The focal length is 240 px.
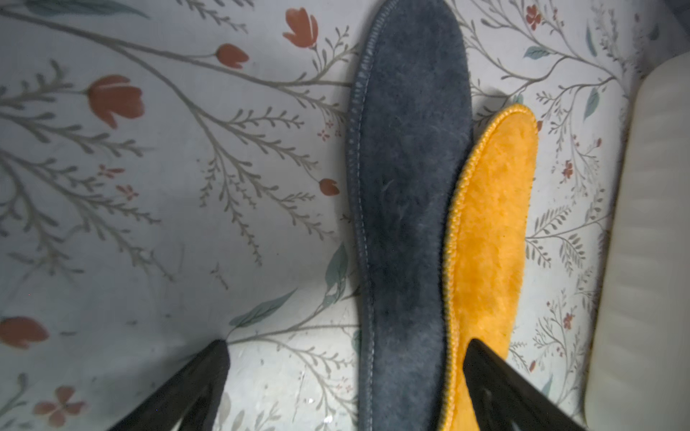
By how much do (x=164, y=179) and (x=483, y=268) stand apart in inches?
6.14

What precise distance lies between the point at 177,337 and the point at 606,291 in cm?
30.6

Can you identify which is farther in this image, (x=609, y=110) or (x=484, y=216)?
(x=609, y=110)

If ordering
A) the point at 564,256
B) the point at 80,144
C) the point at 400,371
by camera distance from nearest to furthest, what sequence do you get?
the point at 80,144 → the point at 400,371 → the point at 564,256

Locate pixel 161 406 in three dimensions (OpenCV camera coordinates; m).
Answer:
(-0.049, 0.047, 0.064)

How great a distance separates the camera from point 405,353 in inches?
4.77

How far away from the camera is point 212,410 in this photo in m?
0.084

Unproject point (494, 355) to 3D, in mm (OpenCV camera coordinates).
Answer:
(52, 45, 83)

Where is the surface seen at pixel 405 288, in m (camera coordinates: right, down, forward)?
(0.030, 0.034, 0.119)

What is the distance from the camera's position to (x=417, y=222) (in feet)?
0.401

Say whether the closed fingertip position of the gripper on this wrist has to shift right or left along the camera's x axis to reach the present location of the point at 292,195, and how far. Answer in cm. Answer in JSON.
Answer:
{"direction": "left", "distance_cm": 2.3}

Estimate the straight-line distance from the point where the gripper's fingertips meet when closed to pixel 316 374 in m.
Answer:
0.031

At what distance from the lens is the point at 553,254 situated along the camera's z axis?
18.5 centimetres

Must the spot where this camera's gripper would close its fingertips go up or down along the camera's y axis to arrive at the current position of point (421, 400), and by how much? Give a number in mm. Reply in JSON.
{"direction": "down", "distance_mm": 43}

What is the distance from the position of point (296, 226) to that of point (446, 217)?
80 millimetres

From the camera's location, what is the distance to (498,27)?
0.153 m

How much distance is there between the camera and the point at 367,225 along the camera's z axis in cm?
10.9

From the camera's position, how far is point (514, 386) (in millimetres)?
70

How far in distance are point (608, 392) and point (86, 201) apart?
33.9 cm

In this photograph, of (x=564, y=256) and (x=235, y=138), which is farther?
(x=564, y=256)

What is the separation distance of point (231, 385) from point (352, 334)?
5.6 centimetres

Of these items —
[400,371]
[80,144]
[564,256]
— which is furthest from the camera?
[564,256]

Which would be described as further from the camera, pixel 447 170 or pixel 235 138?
pixel 447 170

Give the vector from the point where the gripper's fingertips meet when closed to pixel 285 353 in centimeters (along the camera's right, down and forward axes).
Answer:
(-2.7, 0.8, 1.3)

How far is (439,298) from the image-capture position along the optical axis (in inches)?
5.07

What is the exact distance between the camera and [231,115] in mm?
96

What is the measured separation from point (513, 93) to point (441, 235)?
10.9cm
